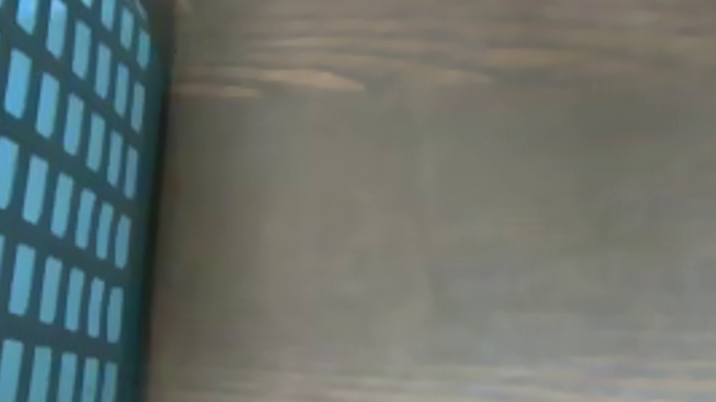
[request] camera to the spot at 226,328 distance pls
Measure in millimeters. Reply in plain English.
[reply] The spot at 226,328 has a depth from the camera of 481 mm.
[request] Report the point-to-point distance between the spot at 111,36 and the spot at 449,288. Measure in millimeters. Reply in plain English.
[reply] The distance from the spot at 111,36 to the spot at 449,288 is 209 mm.
[request] In this picture, how far from the camera is the spot at 111,36? Measure in millimeters. Reply in plain English.
[reply] The spot at 111,36 is at a depth of 441 mm.
[request] Give the 3D distance separating the spot at 25,68 and the spot at 226,328. Measure in millimeters. Reply in plain English.
[reply] The actual distance between the spot at 25,68 and the spot at 226,328 is close to 181 mm.
[request] Given 140 mm, is the spot at 4,71 nearer the camera than that?
[reply] no
[request] The spot at 25,68 or the spot at 376,38, farther from camera? Reply in plain English.
[reply] Measured from the camera, the farther of the spot at 25,68 and the spot at 376,38 is the spot at 376,38.
[request] How far away from the viewer does the spot at 449,288 sit? Measure in millimeters. Reply in plain English.
[reply] Measured from the camera, the spot at 449,288 is 457 mm away.
[request] Camera distance of the spot at 30,111? Measure in millimeters. Reply in plain English.
[reply] The distance from the camera to the spot at 30,111 is 362 mm.
